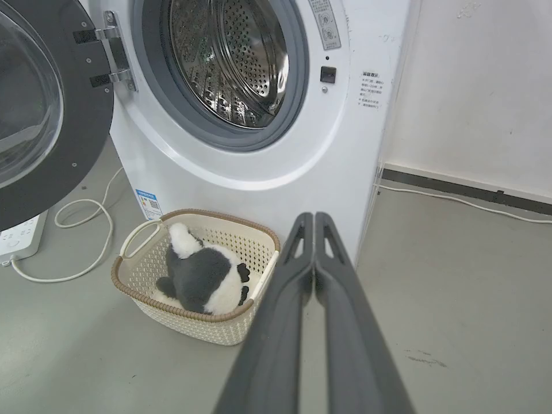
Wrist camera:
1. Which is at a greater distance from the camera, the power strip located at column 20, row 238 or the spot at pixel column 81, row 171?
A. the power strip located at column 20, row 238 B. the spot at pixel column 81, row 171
A.
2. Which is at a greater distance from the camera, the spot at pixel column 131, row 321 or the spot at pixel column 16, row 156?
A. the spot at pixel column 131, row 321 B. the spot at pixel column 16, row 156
A.
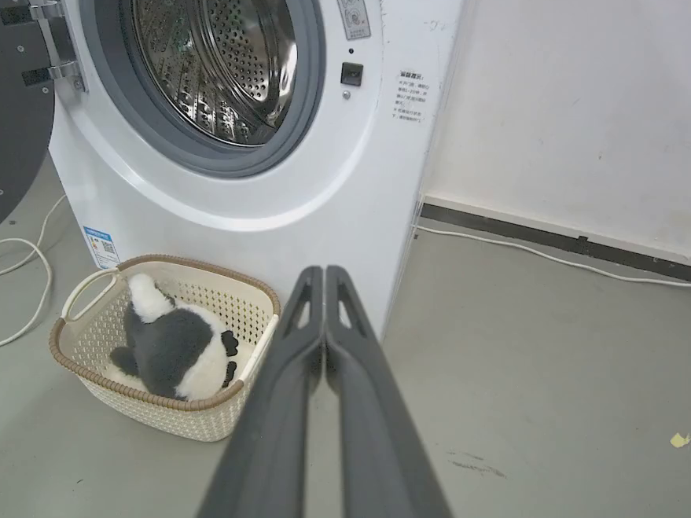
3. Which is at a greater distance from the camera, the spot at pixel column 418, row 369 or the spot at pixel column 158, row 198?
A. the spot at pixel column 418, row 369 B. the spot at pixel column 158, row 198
A.
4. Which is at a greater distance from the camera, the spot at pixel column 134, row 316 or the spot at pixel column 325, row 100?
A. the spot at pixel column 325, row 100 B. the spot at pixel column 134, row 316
B.
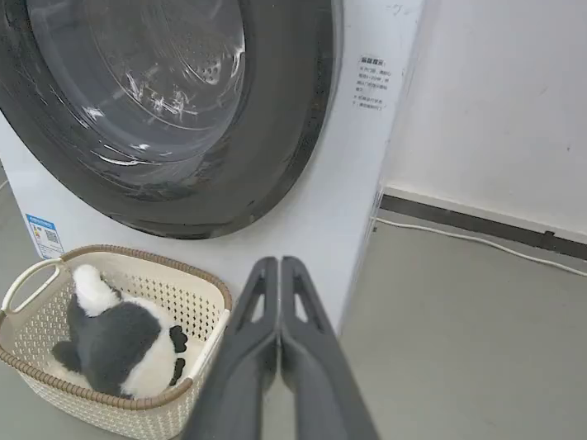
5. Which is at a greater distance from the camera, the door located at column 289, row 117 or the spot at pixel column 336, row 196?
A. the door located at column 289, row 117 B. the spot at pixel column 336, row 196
B.
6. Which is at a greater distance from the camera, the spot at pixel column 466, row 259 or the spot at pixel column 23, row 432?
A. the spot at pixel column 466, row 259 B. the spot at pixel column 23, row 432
A.
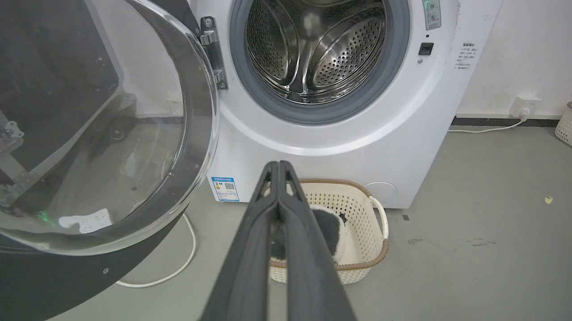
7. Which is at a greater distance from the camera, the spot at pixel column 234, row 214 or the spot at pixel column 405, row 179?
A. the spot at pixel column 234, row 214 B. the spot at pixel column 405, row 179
A.
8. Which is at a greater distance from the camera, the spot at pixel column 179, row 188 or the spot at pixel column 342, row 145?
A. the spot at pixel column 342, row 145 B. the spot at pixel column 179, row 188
A.
